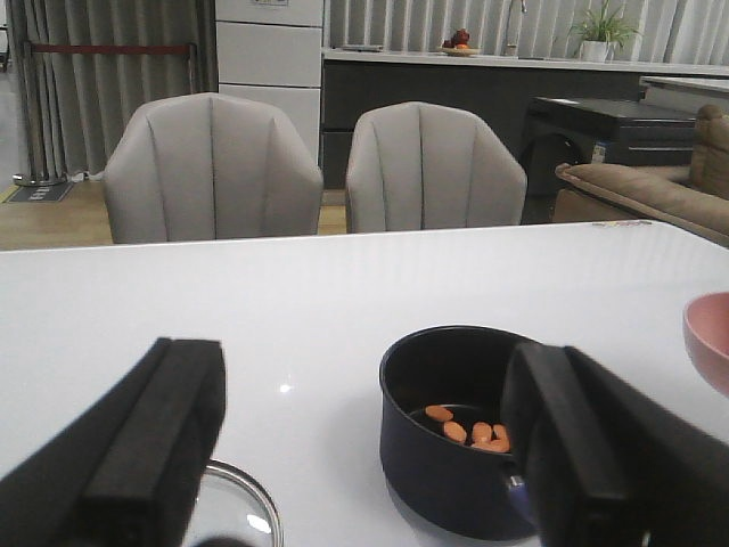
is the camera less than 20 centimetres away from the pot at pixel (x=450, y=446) no
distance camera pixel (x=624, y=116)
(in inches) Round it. Somewhere near 78 inches.
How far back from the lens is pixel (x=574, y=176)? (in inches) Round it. About 74 inches from the camera.
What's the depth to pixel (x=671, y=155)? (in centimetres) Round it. It's 202 centimetres away.
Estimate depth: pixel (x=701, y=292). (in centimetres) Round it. Somewhere near 84 centimetres.
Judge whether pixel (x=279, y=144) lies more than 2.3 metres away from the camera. no
